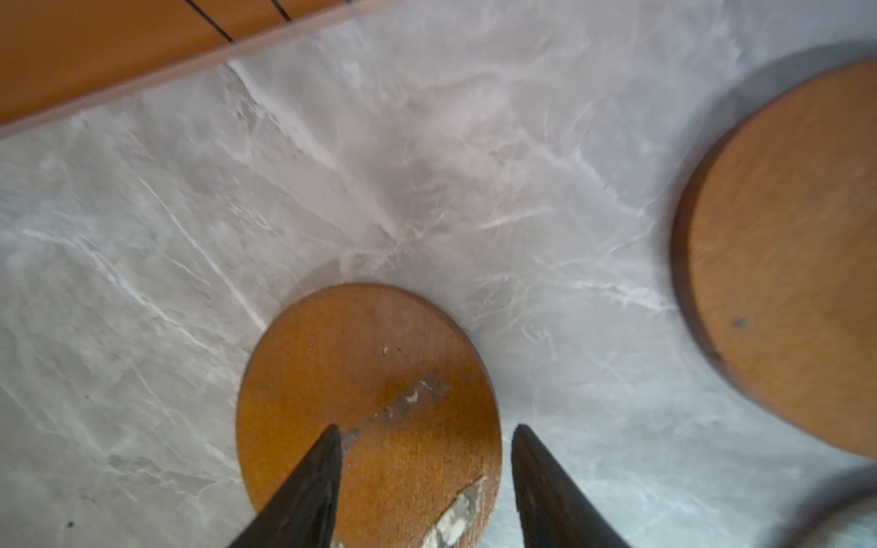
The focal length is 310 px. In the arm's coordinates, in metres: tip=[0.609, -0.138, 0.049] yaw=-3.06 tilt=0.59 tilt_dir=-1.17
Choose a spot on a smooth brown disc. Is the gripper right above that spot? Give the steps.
Smooth brown disc: at (363, 360)
Where the gripper would land: (435, 422)
Gap right in the picture ≈ -0.029 m
Gap up in the picture ≈ 0.019 m
Picture right, in the arm's axes = (cos(yaw), sin(yaw)) = (cos(-3.06), sin(-3.06)) = (-0.997, -0.082)
Picture up, in the arm's axes = (-sin(yaw), cos(yaw)) = (0.082, -0.997)
Move = gap right × picture right + gap up × picture up = -0.029 × (-0.997, -0.082) + 0.019 × (0.082, -0.997) = (0.030, -0.017) m
Target = tip + move = (0.609, -0.138) + (0.030, -0.017) = (0.639, -0.155) m
Length of the move = √(0.030² + (-0.017)²) = 0.034 m
Lined up (within 0.02 m)? 0.034 ≥ 0.02, so no
